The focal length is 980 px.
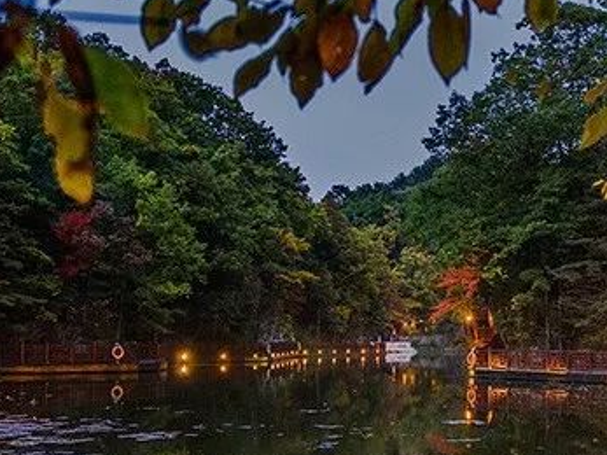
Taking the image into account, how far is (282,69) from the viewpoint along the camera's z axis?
161 cm

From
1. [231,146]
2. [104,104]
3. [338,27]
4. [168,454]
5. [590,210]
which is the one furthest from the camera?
[231,146]

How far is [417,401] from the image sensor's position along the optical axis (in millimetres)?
29449

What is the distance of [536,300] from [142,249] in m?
16.8

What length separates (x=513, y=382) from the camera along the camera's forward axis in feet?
120

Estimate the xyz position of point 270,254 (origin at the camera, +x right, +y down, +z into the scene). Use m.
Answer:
(-1.88, 1.69, 59.58)

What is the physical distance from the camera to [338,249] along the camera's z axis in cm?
7611

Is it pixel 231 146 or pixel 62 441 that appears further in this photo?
pixel 231 146

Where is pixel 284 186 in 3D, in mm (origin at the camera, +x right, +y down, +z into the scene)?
(-1143, -2645, 66222)

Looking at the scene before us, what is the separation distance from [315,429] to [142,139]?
66.5ft

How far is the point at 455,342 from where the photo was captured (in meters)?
78.0

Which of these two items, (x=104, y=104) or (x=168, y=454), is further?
(x=168, y=454)

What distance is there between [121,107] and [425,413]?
24690 mm

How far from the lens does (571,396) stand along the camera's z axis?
95.6ft

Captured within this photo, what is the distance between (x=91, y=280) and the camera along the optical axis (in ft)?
142

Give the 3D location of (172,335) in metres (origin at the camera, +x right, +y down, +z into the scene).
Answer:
(-6.57, 5.54, 50.91)

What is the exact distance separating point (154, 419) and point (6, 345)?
1764cm

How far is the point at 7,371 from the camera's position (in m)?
38.0

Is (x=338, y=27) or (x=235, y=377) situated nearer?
(x=338, y=27)

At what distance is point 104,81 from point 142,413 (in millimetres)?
23830

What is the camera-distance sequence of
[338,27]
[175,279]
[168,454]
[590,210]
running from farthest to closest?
[175,279] → [590,210] → [168,454] → [338,27]

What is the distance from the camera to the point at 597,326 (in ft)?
120

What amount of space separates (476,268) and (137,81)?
1547 inches
